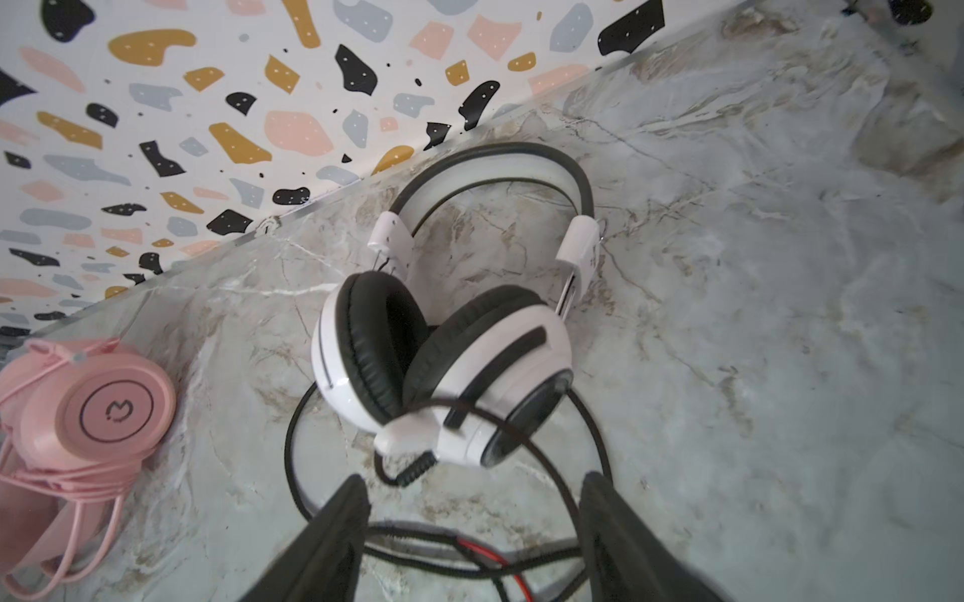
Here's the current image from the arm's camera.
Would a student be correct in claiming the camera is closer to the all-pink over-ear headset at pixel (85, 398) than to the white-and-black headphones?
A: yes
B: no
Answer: B
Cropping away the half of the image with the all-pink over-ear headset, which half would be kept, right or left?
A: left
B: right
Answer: B
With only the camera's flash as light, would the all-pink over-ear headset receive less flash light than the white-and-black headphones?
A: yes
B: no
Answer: A
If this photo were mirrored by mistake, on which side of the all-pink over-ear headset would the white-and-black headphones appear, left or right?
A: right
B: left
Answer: B
